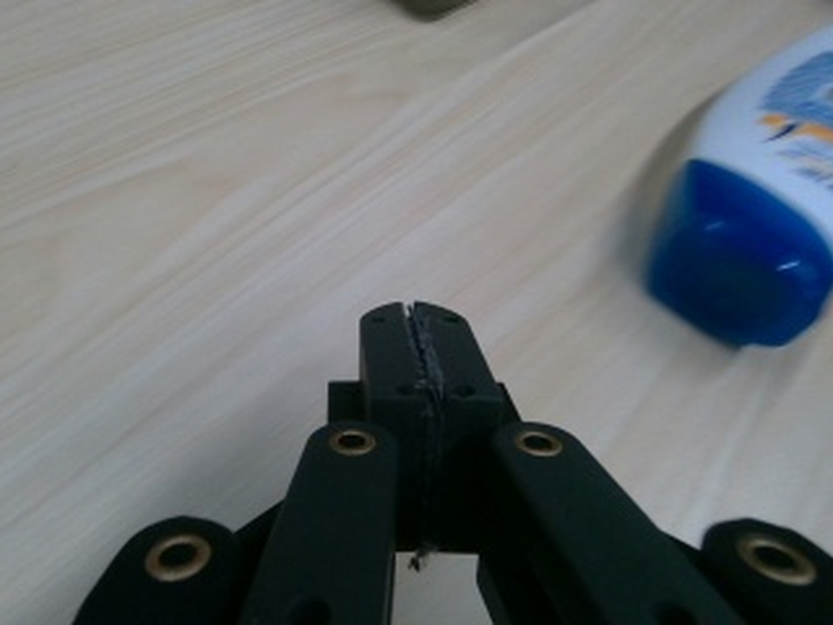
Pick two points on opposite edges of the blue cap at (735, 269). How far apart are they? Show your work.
Real size ≈ 4.2 cm
Edge pixels: (701, 329), (776, 198)
Size in pixels = √((776 − 701)² + (329 − 198)²) = 151 px
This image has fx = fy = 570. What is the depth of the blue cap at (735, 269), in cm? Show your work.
Distance from the camera = focal length × real size ÷ size in pixels = 570 × 4.2 ÷ 151 = 15.9 cm
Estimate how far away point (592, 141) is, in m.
0.217
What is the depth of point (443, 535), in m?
0.081
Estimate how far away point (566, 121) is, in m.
0.222
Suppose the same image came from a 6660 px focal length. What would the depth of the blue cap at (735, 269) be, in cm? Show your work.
Distance from the camera = focal length × real size ÷ size in pixels = 6660 × 4.2 ÷ 151 = 185.2 cm
